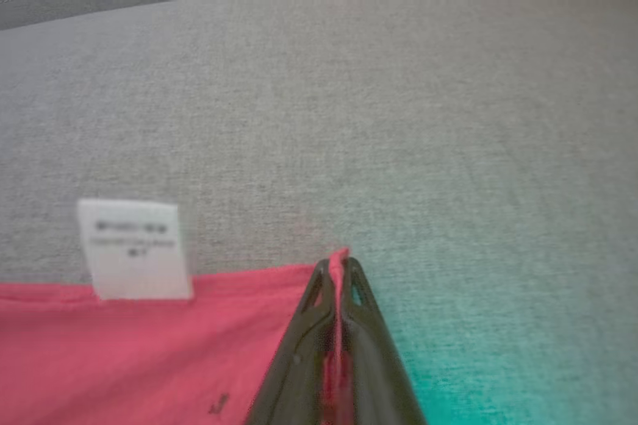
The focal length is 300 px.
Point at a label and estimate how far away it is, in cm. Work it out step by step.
Position in the image: (131, 241)
Edges: (83, 249), (183, 249)
Size in pixels = 183 - 83 = 100 px
Real size: about 3.0 cm
Depth = focal length * real size / size in pixels = 300 * 3.0 / 100 = 9.0 cm
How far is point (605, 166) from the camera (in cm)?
12.2
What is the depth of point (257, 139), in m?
0.125
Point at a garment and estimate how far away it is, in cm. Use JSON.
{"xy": [72, 364], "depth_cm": 8.6}
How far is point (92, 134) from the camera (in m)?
0.127
